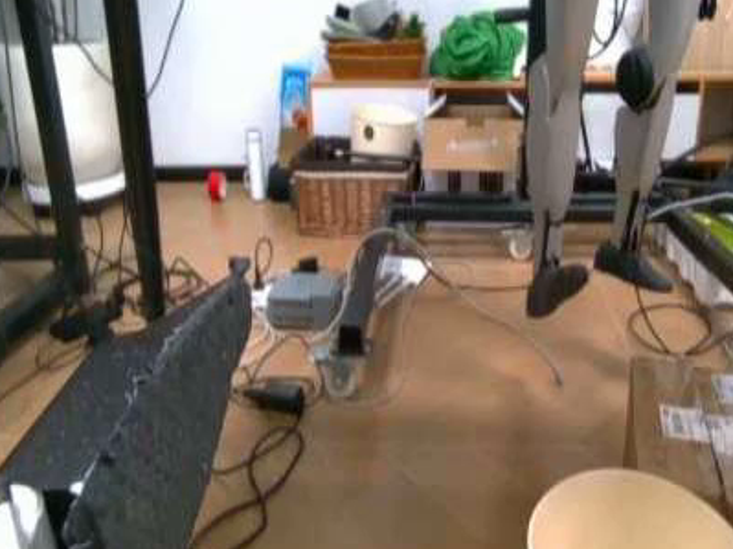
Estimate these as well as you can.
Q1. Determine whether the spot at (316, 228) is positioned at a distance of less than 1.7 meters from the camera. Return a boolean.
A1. false

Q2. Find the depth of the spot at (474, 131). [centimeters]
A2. ~202.7 centimeters

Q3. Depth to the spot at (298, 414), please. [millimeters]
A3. ~1314 millimeters

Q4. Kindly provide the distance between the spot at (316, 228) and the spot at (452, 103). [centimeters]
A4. ~62.7 centimeters

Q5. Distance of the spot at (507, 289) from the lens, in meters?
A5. ~1.745 meters

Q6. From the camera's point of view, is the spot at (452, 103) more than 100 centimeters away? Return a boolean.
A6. true

